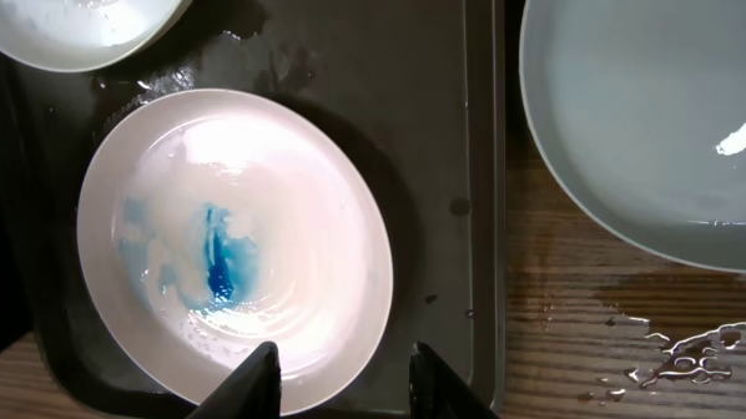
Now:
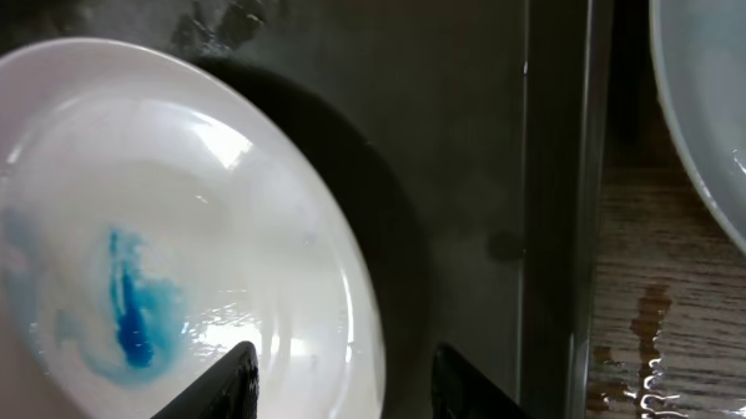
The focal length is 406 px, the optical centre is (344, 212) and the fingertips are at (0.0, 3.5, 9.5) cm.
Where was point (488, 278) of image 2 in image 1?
[452, 225]
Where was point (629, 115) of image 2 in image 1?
[523, 130]
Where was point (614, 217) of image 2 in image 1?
[518, 188]
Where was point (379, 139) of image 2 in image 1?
[385, 145]
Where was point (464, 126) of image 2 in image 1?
[433, 137]
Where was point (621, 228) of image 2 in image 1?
[523, 194]
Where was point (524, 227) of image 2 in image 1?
[470, 195]
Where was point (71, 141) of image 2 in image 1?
[181, 149]
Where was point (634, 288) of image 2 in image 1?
[533, 228]
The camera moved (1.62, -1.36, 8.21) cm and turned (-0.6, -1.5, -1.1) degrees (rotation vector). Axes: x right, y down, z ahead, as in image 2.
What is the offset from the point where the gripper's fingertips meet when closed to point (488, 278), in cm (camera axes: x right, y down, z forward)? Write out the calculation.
Match in image 1: (452, 225)
Lens distortion: small
Corrected for the turn = (452, 225) rotated by (0.6, 1.5, 1.1) degrees = (463, 223)
Shift in y = 223 − 278 = -55 px
Pixels from centre = 223 − 212 = 11 px
Depth = (focal length × move down − pixels from centre × move ahead) ÷ shift = (406 × (-1.36) − 11 × 8.21) ÷ (-55) = (-552.16 − 90.31) ÷ (-55) = -642.47 ÷ (-55) = 11.7 cm
Right of the camera = (x − centre x) × depth ÷ focal length = (488 − 344) × 11.7 ÷ 406 = 4.1 cm
Down from the camera = (y − centre y) × depth ÷ focal length = (278 − 212) × 11.7 ÷ 406 = 1.9 cm
Offset = (right, down, depth) − fingertips = (4.1, 1.9, 11.7) − (0.0, 3.5, 9.5) = (4.1, -1.6, 2.2) cm
Between the fingers? no
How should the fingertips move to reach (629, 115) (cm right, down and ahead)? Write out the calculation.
Match in image 1: (523, 130)
Lens distortion: small
Corrected for the turn = (523, 130) rotated by (0.6, 1.5, 1.1) degrees = (538, 128)
Shift in x = 538 − 629 = -91 px
Pixels from centre = 538 − 344 = 194 px
Depth = (focal length × move right − pixels from centre × move ahead) ÷ shift = (406 × 1.62 − 194 × 8.21) ÷ (-91) = (657.72 − 1592.74) ÷ (-91) = -935.02 ÷ (-91) = 10.3 cm
Right of the camera = (x − centre x) × depth ÷ focal length = (629 − 344) × 10.3 ÷ 406 = 7.2 cm
Down from the camera = (y − centre y) × depth ÷ focal length = (115 − 212) × 10.3 ÷ 406 = -2.5 cm
Offset = (right, down, depth) − fingertips = (7.2, -2.5, 10.3) − (0.0, 3.5, 9.5) = (7.2, -6.0, 0.8) cm
Between the fingers? no
